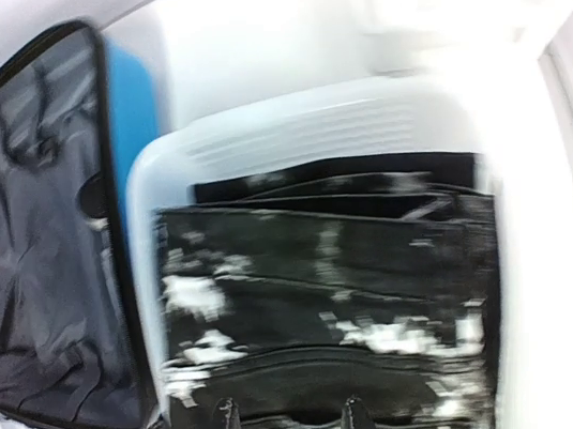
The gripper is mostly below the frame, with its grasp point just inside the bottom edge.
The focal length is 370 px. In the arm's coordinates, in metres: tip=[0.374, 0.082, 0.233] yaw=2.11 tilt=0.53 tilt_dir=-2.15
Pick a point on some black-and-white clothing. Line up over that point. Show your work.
Black-and-white clothing: at (326, 284)
Going straight down, the gripper lands at: (350, 331)
Error right in the image: about -0.012 m
Error up in the image: about 0.026 m
Image right, in the arm's axes = (cos(yaw), sin(yaw)) = (cos(2.11), sin(2.11)) = (-0.513, 0.858)
Image up, in the arm's axes = (-sin(yaw), cos(yaw)) = (-0.858, -0.513)
Move = error right * image right + error up * image up = -0.012 * (-0.513, 0.858) + 0.026 * (-0.858, -0.513) = (-0.016, -0.024) m
Target = tip + move = (0.374, 0.082) + (-0.016, -0.024) = (0.358, 0.058) m
Distance to move = sqrt((-0.016)^2 + (-0.024)^2) = 0.029 m
Lined up to begin with (within 0.02 m)? 0.029 >= 0.02, so no
